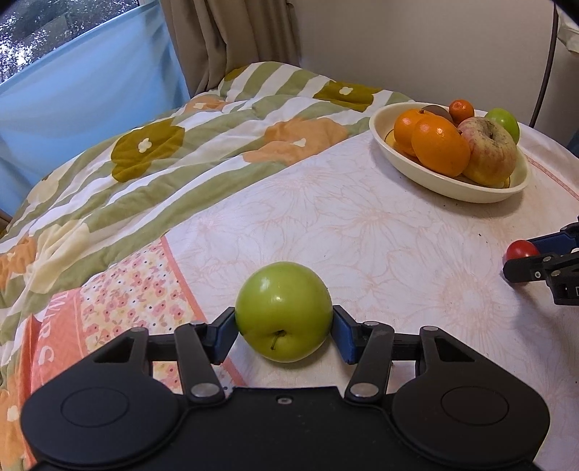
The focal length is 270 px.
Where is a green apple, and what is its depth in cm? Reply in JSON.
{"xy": [284, 303], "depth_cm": 12.2}
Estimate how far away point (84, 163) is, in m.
0.711
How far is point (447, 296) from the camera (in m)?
0.164
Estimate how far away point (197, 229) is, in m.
0.241
